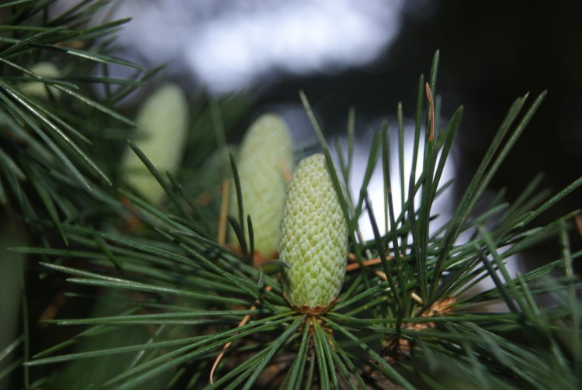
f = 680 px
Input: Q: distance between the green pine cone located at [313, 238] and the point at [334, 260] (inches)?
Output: 0.3
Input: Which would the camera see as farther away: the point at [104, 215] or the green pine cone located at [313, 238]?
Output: point at [104, 215]
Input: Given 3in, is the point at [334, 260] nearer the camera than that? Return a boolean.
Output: false
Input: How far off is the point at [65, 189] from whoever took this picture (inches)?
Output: 8.8
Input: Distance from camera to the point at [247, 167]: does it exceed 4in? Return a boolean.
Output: true
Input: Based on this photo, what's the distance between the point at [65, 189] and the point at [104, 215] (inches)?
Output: 0.6
